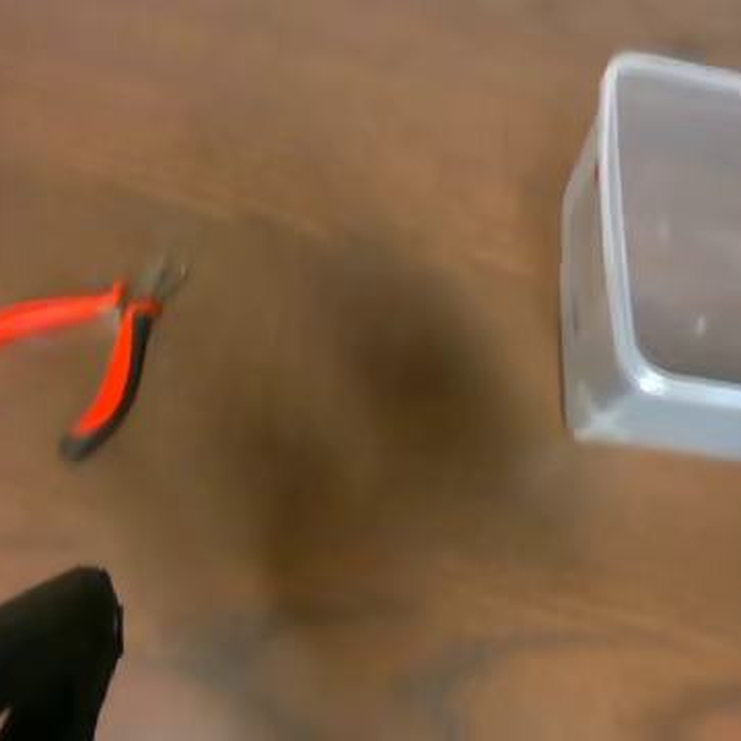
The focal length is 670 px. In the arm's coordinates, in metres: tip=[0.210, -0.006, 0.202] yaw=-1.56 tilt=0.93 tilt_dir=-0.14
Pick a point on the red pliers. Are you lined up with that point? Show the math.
Red pliers: pixel (42, 315)
Going straight down, the gripper lands at: (343, 668)
Gap right in the picture: about -0.154 m
Gap up in the picture: about 0.149 m
Picture right, in the arm's axes = (cos(yaw), sin(yaw)) = (cos(-1.56), sin(-1.56)) = (0.011, -1.000)
Picture up, in the arm's axes = (-sin(yaw), cos(yaw)) = (1.000, 0.011)
Move = gap right * picture right + gap up * picture up = -0.154 * (0.011, -1.000) + 0.149 * (1.000, 0.011) = (0.147, 0.156) m
New position = tip + move = (0.210, -0.006) + (0.147, 0.156) = (0.357, 0.150) m
Length of the move = sqrt(0.147^2 + 0.156^2) = 0.214 m
Lined up (within 0.02 m)? 0.214 >= 0.02, so no
